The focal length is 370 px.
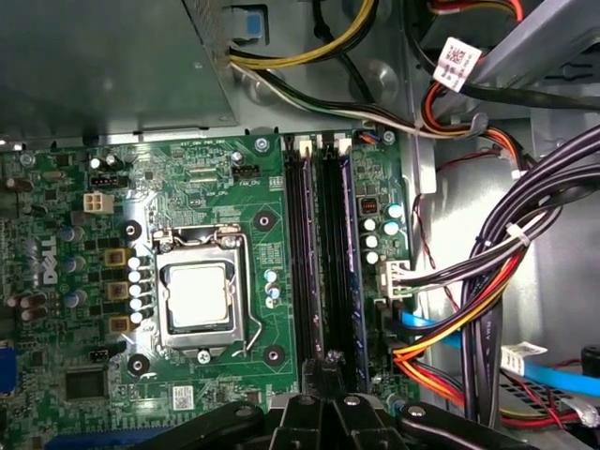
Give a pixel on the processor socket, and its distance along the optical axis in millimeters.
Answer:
(199, 298), 202 millimeters

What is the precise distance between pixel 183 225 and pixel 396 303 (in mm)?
124

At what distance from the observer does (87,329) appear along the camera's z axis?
0.673 feet

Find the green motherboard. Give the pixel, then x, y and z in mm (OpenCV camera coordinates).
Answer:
(142, 187), at (-89, -24, 210)

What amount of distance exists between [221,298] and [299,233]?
5.5cm

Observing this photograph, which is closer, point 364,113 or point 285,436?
point 285,436

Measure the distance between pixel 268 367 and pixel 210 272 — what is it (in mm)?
62

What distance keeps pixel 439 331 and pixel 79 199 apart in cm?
20.2

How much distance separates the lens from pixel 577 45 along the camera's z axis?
12.5 centimetres

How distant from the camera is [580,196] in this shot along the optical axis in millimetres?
150

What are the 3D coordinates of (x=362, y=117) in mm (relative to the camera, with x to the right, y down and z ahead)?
(36, -63, 208)

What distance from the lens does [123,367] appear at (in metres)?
0.20

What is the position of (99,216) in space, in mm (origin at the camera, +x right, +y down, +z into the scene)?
(-112, -8, 208)

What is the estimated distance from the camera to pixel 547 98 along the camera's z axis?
149mm

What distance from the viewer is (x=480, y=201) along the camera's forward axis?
23.1 centimetres

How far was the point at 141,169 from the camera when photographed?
0.689 feet

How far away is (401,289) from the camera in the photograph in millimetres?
187

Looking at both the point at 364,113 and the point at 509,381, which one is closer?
the point at 509,381

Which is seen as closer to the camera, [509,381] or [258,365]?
[509,381]
